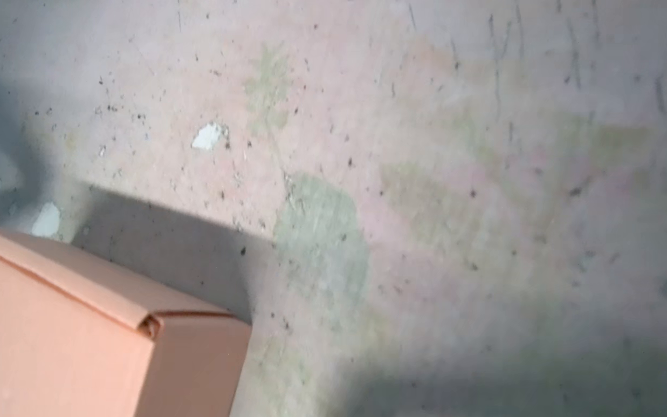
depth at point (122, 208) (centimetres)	15.3
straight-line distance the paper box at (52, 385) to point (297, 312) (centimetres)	7.5
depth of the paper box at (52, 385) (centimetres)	9.1
